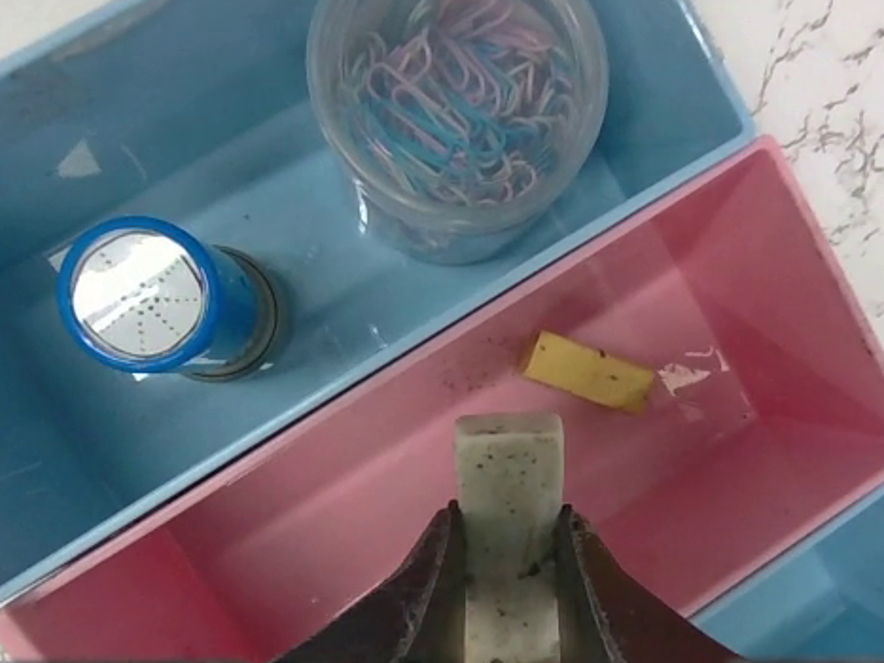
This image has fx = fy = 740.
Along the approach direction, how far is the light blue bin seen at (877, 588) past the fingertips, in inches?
~0.7 inches
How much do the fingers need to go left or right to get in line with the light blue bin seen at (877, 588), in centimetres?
Right: 10.1 centimetres
